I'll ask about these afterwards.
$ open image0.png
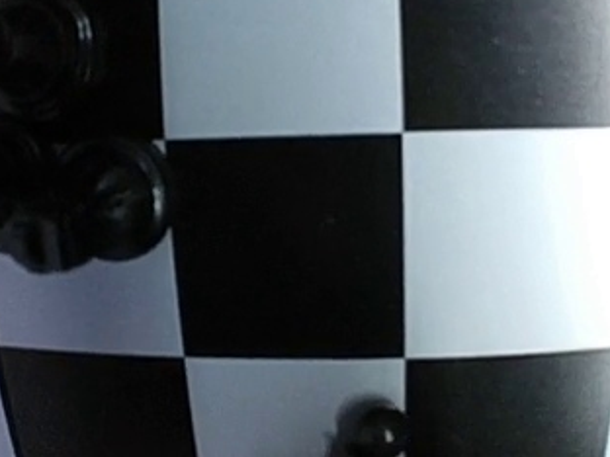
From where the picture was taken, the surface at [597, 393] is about 9 cm away.
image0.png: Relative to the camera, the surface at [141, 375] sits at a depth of 10 cm.
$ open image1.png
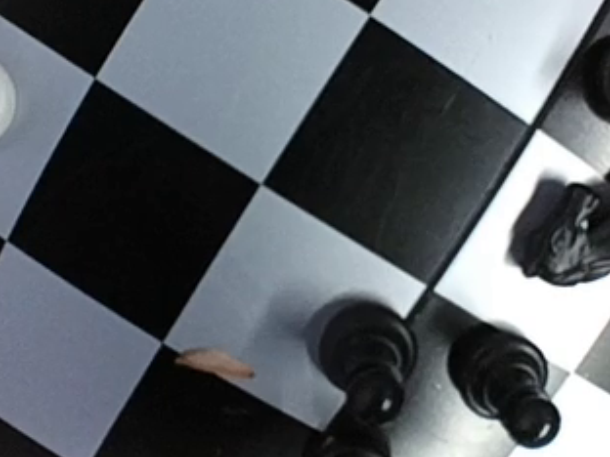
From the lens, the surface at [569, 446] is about 12 cm away.
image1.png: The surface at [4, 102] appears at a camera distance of 10 cm.
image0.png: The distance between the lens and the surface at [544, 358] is 9 cm.
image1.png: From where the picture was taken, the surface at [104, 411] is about 11 cm away.
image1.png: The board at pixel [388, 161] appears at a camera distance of 10 cm.
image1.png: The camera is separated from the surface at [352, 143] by 10 cm.
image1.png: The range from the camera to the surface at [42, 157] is 10 cm.
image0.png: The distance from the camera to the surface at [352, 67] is 8 cm.
